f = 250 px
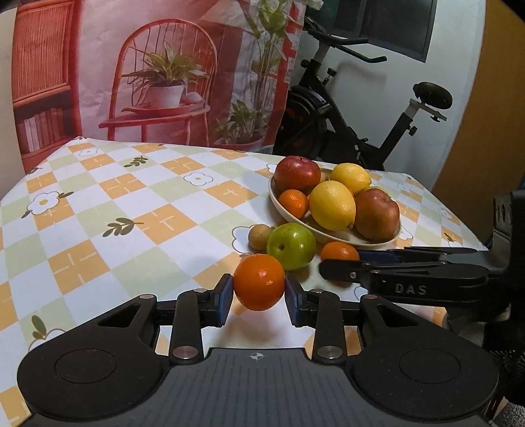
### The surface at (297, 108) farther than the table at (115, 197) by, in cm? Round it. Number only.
101

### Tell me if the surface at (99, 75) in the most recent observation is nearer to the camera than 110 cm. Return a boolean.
True

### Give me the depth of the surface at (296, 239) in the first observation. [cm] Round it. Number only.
21

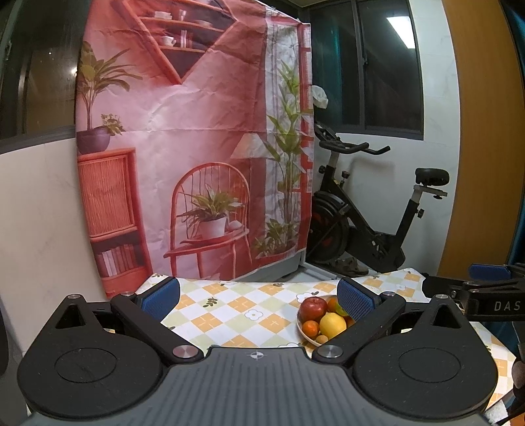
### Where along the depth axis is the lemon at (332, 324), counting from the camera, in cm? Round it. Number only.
44

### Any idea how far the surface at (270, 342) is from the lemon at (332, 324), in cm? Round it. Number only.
13

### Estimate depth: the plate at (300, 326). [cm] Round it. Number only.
49

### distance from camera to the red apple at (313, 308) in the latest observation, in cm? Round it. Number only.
49

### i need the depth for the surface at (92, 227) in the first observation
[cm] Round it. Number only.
23

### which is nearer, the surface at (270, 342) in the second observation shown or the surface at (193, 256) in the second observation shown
surface at (270, 342) in the second observation shown

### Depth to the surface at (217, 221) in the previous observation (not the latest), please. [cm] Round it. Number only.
28

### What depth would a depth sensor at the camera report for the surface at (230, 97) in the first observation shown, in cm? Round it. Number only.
97

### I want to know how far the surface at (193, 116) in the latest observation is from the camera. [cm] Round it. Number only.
89

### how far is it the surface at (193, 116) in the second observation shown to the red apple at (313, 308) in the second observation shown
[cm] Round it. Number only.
82

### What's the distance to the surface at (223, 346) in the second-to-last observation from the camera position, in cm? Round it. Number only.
16

